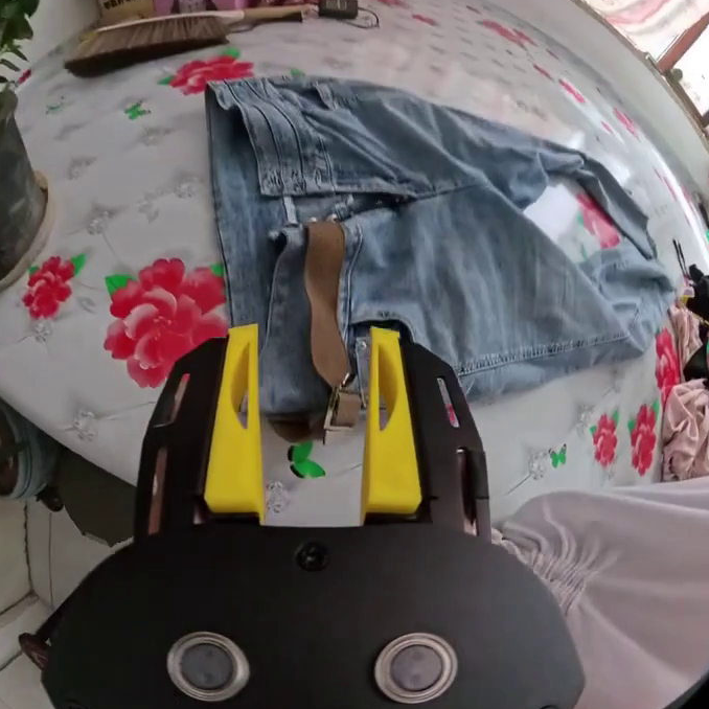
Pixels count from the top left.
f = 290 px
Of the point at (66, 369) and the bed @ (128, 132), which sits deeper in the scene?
bed @ (128, 132)
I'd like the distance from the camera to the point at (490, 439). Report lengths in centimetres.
38.2
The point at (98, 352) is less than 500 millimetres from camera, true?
Yes
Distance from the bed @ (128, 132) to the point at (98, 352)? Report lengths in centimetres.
40.8
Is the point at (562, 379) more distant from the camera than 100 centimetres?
No
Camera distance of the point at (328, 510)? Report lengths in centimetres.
31.5
